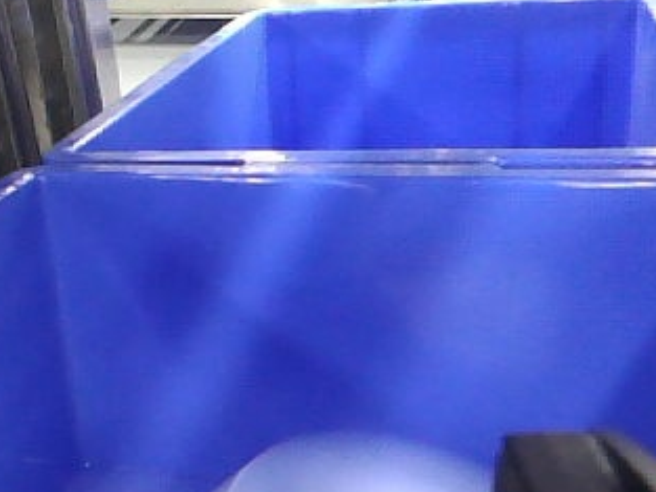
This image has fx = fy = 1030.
distance camera the spot at pixel (409, 400)
Give it in centimetres. Tell me briefly.
Answer: 52.8 centimeters from the camera.
What is the true 3D distance from the spot at pixel (225, 338) to the spot at pixel (407, 126)? Give it in centimetres. Tell me briefly.
Answer: Best guess: 44.0 centimeters.
Please report the distance between the lens and the spot at pixel (267, 302). Give it in centimetres. Tell me briefly.
Answer: Around 52.3 centimeters.
Given the spot at pixel (407, 126) and the spot at pixel (158, 283), return the one farther from the camera. Tell me briefly.
Answer: The spot at pixel (407, 126) is the farther one.
The spot at pixel (158, 283) is how far from the spot at pixel (267, 302)? Give it in centimetres. Tell me briefly.
Answer: roughly 5.7 centimeters
Find the depth of the spot at pixel (225, 338). Give it in centimetres. Tell me briefly.
Answer: Maybe 53.9 centimeters.
Measure how far the spot at pixel (135, 197) and the spot at pixel (409, 400) are from each other. Give it in centimetres. Tell me briefly.
Answer: Estimated: 17.1 centimeters.
